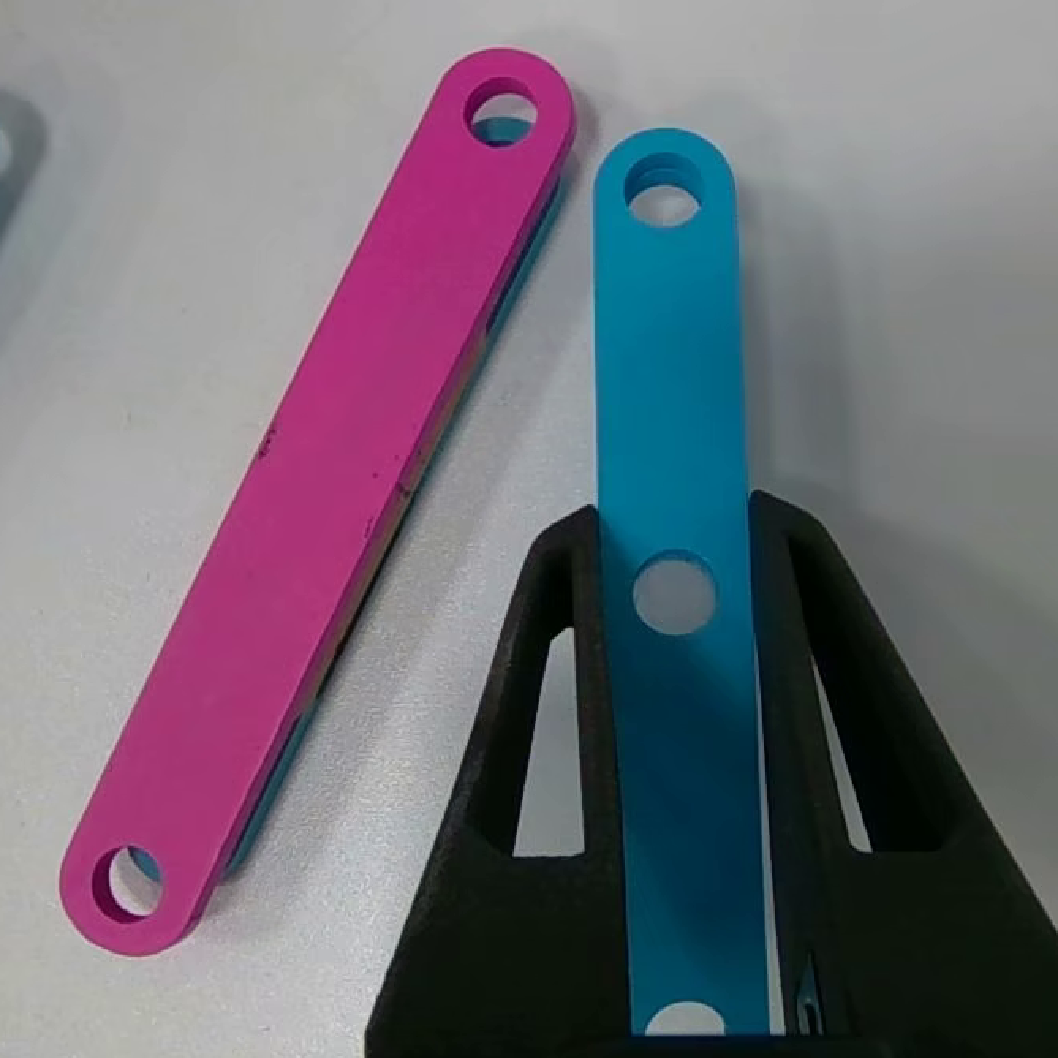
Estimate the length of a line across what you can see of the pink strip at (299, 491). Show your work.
Actual size ≈ 2.1 cm
Opposite edges: (250, 468), (391, 536)
Apparent size = √((391 - 250)² + (536 - 468)²) = 157 px
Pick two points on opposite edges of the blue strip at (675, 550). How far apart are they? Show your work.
Actual size ≈ 10.7 cm
Opposite edges: (658, 130), (694, 1000)
Apparent size = √((694 - 658)² + (1000 - 130)²) = 871 px
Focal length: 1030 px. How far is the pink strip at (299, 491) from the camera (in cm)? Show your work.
Depth = focal length · actual size / apparent size = 1030 · 2.1 / 157 = 13.8 cm
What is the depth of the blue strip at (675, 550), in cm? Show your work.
Depth = focal length · actual size / apparent size = 1030 · 10.7 / 871 = 12.7 cm
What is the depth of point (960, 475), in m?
0.136
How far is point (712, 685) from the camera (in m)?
0.121
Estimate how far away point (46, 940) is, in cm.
14.3
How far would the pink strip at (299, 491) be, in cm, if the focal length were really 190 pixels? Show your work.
Depth = focal length · actual size / apparent size = 190 · 2.1 / 157 = 2.5 cm
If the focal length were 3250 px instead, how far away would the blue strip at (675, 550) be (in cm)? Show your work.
Depth = focal length · actual size / apparent size = 3250 · 10.7 / 871 = 39.9 cm
